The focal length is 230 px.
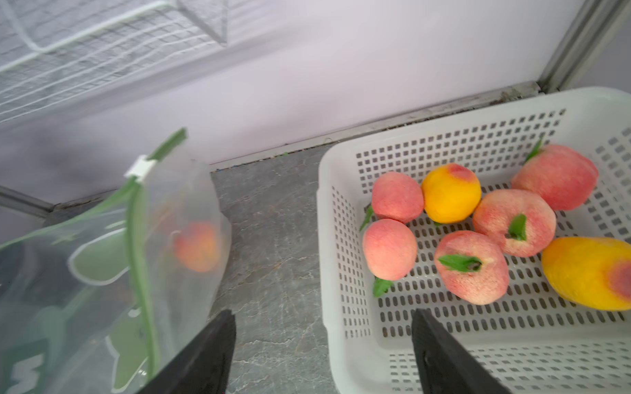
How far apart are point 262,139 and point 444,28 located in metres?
0.35

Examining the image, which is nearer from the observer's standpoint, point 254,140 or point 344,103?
point 344,103

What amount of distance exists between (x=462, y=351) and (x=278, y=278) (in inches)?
12.59

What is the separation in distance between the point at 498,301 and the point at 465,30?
0.34 m

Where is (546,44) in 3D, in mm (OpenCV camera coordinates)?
(346, -213, 331)

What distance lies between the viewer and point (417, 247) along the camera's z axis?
32.4 cm

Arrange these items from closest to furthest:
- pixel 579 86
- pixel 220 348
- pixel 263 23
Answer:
pixel 220 348 → pixel 263 23 → pixel 579 86

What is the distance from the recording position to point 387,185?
0.30 m

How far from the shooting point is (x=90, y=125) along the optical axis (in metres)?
0.44

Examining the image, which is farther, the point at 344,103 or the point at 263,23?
the point at 344,103

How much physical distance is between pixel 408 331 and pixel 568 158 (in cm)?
26.4

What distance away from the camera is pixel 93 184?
1.869 feet

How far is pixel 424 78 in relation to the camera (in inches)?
14.65

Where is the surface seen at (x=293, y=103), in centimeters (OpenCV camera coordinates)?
(-3.9, -15.4, 40.5)

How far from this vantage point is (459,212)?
0.28 metres

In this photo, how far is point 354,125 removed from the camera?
0.45 metres

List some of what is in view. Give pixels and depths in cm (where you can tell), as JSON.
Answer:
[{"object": "raised bag", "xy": [97, 263]}, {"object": "basket", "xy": [342, 242], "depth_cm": 28.5}]

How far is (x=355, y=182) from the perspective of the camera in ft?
1.14
